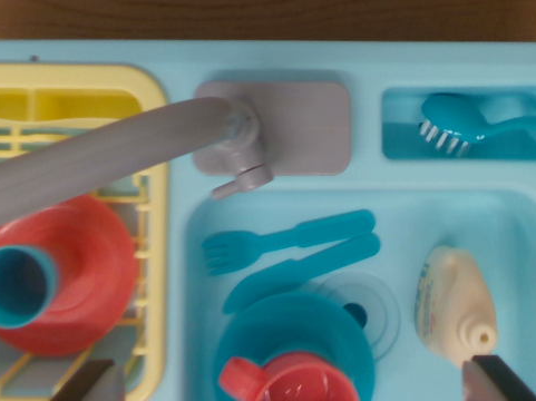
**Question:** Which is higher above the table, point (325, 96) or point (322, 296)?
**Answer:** Of point (325, 96) and point (322, 296), point (325, 96) is higher.

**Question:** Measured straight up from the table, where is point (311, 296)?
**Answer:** Measured up from the table, point (311, 296) is at 2.0 in.

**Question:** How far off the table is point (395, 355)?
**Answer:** Measured up from the table, point (395, 355) is at 1.5 in.

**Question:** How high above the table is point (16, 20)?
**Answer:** Point (16, 20) is 0.0 in above the table.

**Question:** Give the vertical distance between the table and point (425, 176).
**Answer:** Relative to the table, the height of point (425, 176) is 3.9 in.

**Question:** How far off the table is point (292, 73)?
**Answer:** Measured up from the table, point (292, 73) is at 4.2 in.

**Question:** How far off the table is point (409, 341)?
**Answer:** Measured up from the table, point (409, 341) is at 1.5 in.

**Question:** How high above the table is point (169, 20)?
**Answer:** Measured up from the table, point (169, 20) is at 0.0 in.

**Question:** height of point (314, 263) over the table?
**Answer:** Relative to the table, the height of point (314, 263) is 1.6 in.

